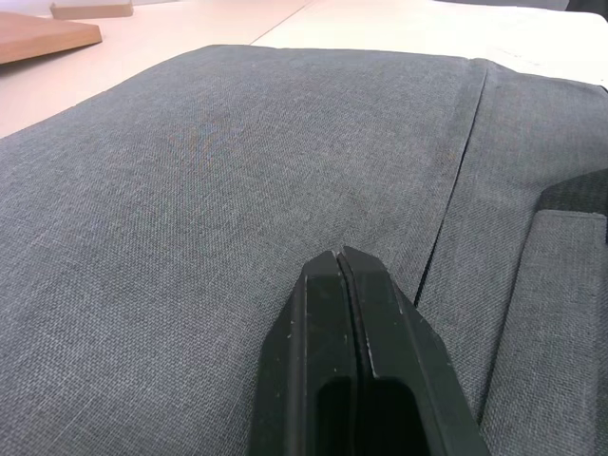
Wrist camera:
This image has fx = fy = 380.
depth order pixel [606, 54] vs pixel [377, 268] - farther = Pixel [606, 54]
estimated depth of pixel [149, 182] = 11.5 centimetres
depth difference (pixel [94, 28] farther than pixel [329, 181]) = 26.8 centimetres
